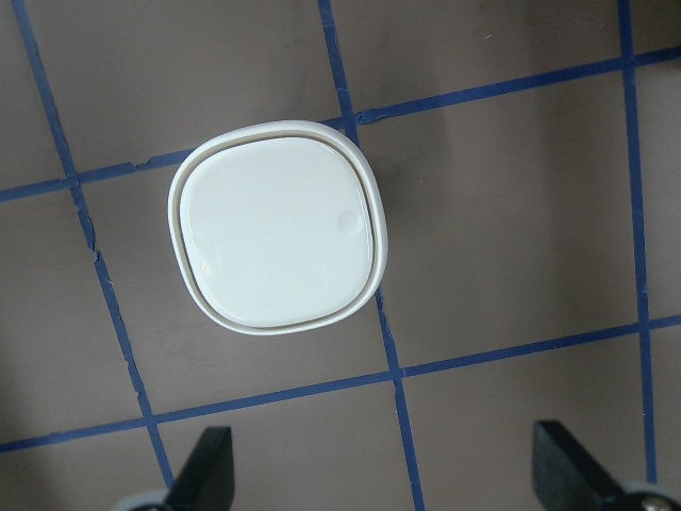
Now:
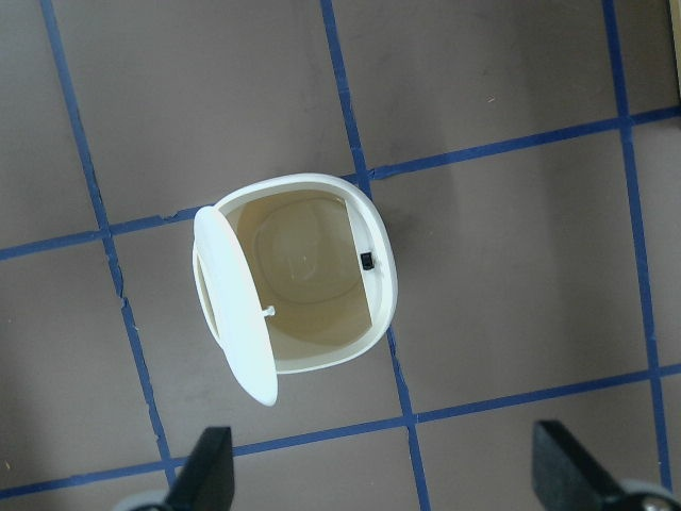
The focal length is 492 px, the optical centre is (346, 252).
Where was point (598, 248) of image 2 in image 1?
[594, 198]
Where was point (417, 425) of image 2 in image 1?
[404, 379]
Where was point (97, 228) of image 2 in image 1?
[63, 176]
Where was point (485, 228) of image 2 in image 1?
[478, 177]
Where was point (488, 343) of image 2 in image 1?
[478, 296]
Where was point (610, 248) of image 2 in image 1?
[606, 198]
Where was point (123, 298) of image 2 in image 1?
[96, 251]
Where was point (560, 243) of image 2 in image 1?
[555, 193]
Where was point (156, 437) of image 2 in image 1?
[137, 393]
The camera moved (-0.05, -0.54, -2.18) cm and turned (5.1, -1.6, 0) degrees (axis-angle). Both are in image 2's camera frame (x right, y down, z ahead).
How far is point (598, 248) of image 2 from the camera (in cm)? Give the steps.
Same point in image 1: (594, 198)
Lens distortion: small
Corrected for the turn = (594, 198) rotated by (-5.1, 1.6, 0) degrees = (610, 242)
Shift in x = 610 - 598 = 12 px
Pixels from centre = 610 - 346 = 264 px
Depth = (focal length · move right - pixels from centre · move ahead) / shift = (492 · (-0.05) - 264 · (-2.18)) / 12 = (-24.6 - (-575.52)) / 12 = 550.92 / 12 = 45.9 cm
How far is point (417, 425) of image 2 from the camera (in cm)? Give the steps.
Same point in image 1: (404, 379)
Lens distortion: small
Corrected for the turn = (404, 379) rotated by (-5.1, 1.6, 0) degrees = (420, 428)
Shift in x = 420 - 417 = 3 px, too small to triangulate
Depth ≈ 47.7 cm
